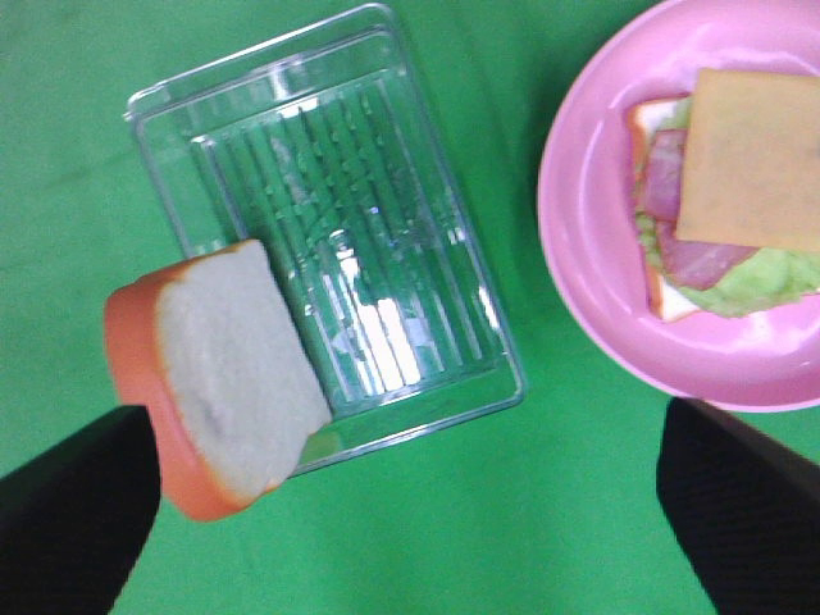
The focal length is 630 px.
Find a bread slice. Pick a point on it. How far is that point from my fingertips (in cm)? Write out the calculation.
Where the fingertips would meet: pixel (407, 445), depth: about 12.1 cm
Bread slice: pixel (203, 346), depth: about 24.2 cm
Ahead = object depth - fingertip depth = 24.2 - 12.1 = 12.1 cm
Right of the fingertips: about -7.8 cm
Down from the fingertips: about -0.6 cm
Straight-line distance = sqrt(ahead^2 + right^2 + down^2) = sqrt(12.1^2 + (-7.8)^2 + (-0.6)^2) = 14.4 cm
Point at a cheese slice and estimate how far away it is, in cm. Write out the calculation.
Pixel: (750, 192)
Opposite edges: (747, 245), (762, 73)
Size in pixels = sqrt((762 - 747)^2 + (245 - 73)^2) = 173 px
True size: about 8.0 cm
Distance = focal length * true size / size in pixels = 630 * 8.0 / 173 = 29.1 cm
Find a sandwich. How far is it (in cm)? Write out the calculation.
Pixel: (724, 153)
Opposite edges: (723, 71), (723, 315)
Size in pixels = 315 - 71 = 244 px
True size: about 11.7 cm
Distance = focal length * true size / size in pixels = 630 * 11.7 / 244 = 30.2 cm
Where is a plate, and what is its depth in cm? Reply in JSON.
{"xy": [752, 364], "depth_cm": 33.1}
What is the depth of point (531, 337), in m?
0.34
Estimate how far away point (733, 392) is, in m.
0.32
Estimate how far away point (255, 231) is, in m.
0.34
